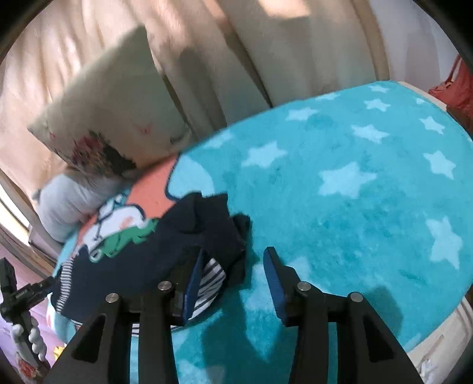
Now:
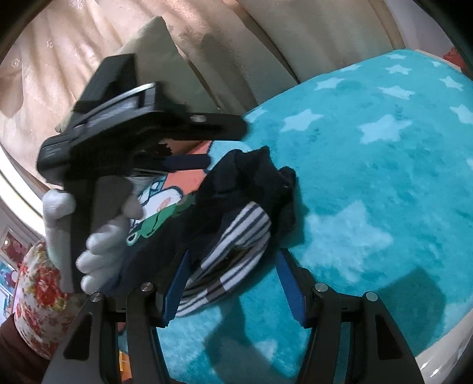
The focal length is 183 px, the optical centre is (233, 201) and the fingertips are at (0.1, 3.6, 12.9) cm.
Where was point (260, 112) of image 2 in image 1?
[227, 137]
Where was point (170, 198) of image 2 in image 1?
[132, 217]
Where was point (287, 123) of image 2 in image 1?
[250, 156]
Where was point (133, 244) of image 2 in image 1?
[98, 262]
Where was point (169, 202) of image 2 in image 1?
[131, 222]
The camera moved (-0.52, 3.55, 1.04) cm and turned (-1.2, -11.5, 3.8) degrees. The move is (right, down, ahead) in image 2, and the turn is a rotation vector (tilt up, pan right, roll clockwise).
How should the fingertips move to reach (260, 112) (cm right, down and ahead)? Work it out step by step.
In image 1: (227, 137)
Lens distortion: too large to triangulate
Depth by eye ≈ 29.3 cm
Right of the camera ≈ 4.8 cm
Down from the camera ≈ -15.8 cm
From the fingertips = (right, down, depth) - fingertips = (4.8, -15.8, 29.3) - (0.1, 3.6, 12.9) = (4.7, -19.4, 16.4) cm
Between the fingers? no
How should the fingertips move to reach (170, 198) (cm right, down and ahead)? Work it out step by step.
In image 1: (132, 217)
Lens distortion: too large to triangulate
Depth by eye ≈ 30.3 cm
Right of the camera ≈ -10.9 cm
Down from the camera ≈ -0.6 cm
From the fingertips = (right, down, depth) - fingertips = (-10.9, -0.6, 30.3) - (0.1, 3.6, 12.9) = (-11.0, -4.2, 17.4) cm
Between the fingers? no
